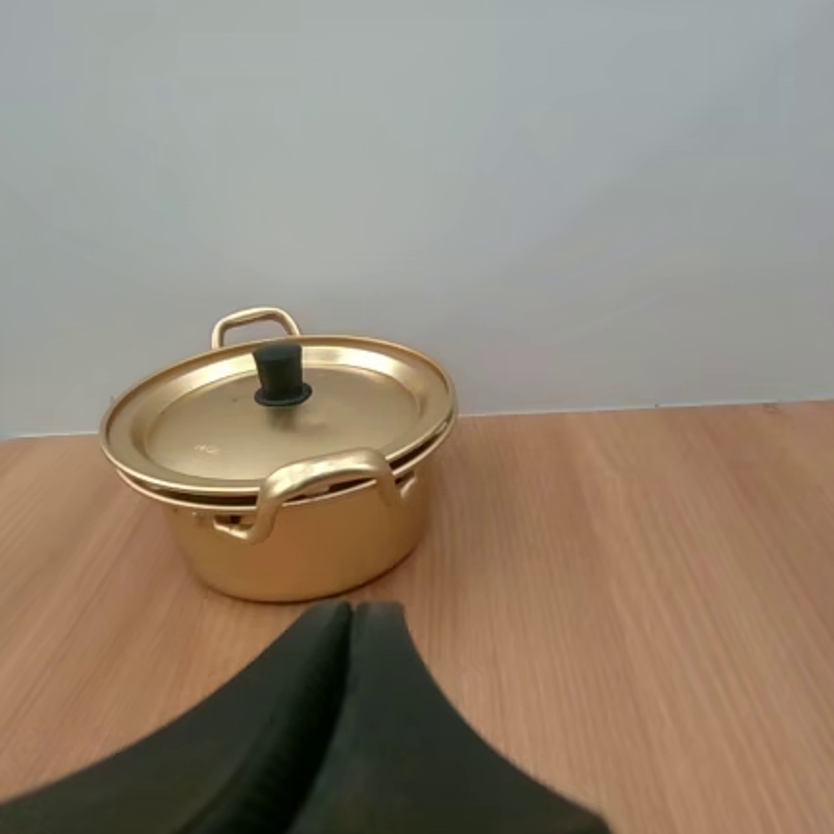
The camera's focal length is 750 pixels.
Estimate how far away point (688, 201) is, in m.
0.434
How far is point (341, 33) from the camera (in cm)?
39.2
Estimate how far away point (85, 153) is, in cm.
42.5
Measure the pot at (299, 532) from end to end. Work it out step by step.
Actual size ≈ 15.9 cm
Opposite edges: (178, 542), (423, 355)
Size in pixels = sqrt((423 - 178)^2 + (542 - 355)^2) = 308 px
